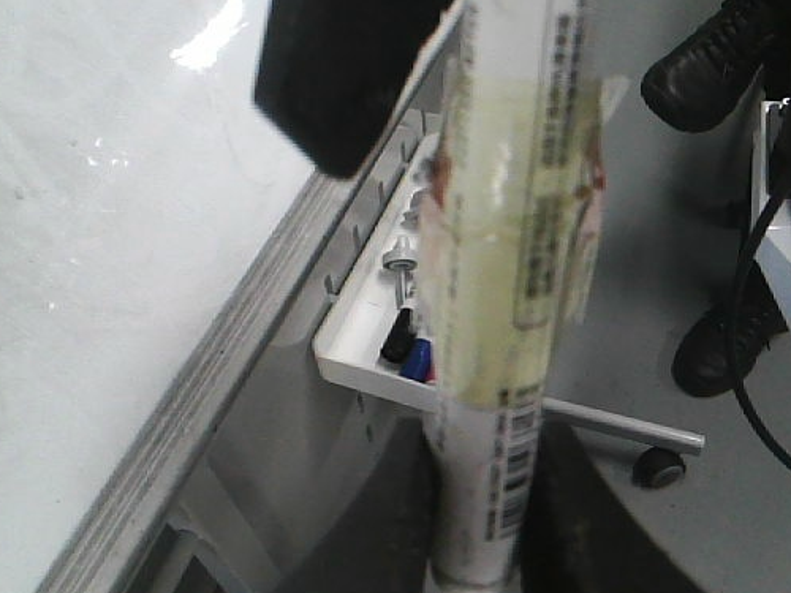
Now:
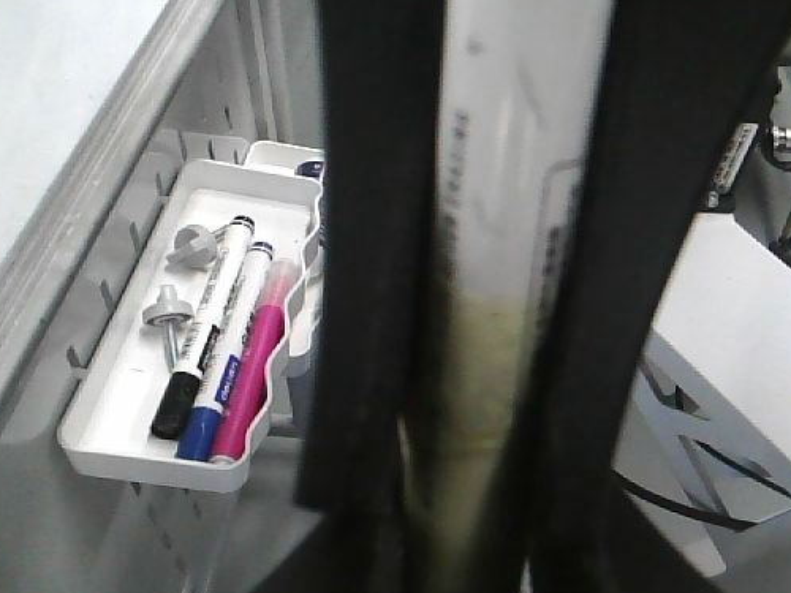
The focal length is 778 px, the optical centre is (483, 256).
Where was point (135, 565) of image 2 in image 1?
[354, 471]
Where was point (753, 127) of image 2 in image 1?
out of view
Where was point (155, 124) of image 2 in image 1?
[411, 96]
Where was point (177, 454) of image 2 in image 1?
[401, 373]
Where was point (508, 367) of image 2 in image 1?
moved
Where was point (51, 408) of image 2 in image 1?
[309, 323]
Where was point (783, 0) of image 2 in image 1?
moved
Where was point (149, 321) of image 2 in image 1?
[386, 265]
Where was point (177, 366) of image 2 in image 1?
[405, 303]
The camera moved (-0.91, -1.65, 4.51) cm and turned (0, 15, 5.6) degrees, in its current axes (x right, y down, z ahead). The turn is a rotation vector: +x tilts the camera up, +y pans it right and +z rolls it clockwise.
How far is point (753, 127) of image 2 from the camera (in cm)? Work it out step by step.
In image 1: out of view, so can't triangulate
Depth ≈ 40.4 cm
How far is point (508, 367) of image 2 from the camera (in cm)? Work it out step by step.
In image 1: it moved, so can't triangulate
Depth ≈ 7.5 cm
